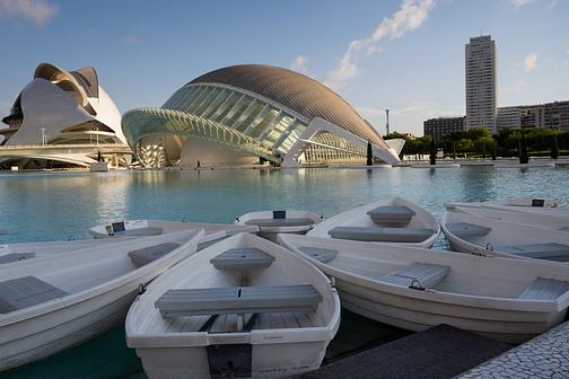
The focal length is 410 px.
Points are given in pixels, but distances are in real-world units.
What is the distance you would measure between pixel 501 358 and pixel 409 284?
1500 mm

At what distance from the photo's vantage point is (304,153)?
5377 centimetres

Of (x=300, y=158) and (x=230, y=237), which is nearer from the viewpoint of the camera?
(x=230, y=237)

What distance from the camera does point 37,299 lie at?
4.86 metres

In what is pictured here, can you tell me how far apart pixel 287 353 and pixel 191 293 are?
1.61 m

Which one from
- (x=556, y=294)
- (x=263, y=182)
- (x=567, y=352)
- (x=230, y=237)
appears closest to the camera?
(x=567, y=352)

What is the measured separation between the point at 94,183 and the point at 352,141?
32.0 meters

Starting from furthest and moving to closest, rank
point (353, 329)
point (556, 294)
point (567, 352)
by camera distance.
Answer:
point (353, 329), point (556, 294), point (567, 352)

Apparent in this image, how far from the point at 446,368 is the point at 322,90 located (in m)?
63.2

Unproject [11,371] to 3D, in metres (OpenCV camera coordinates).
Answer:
(-3.09, 2.07, 4.62)

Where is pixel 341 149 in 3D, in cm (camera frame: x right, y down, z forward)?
(753, -536, 5506)

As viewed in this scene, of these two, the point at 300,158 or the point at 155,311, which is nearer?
the point at 155,311

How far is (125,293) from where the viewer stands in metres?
5.67

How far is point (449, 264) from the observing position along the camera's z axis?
610 centimetres

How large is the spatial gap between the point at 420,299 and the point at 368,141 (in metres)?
50.8

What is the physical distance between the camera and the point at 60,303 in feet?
15.2

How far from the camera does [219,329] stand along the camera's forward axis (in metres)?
4.61

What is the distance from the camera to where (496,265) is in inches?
227

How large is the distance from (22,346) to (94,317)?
90 centimetres

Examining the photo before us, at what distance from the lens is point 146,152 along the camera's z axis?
6708 centimetres

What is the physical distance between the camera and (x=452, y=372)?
13.7 feet

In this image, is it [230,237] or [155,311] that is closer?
[155,311]

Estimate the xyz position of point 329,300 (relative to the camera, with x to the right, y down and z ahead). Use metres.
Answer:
(0.48, 1.21, 4.59)
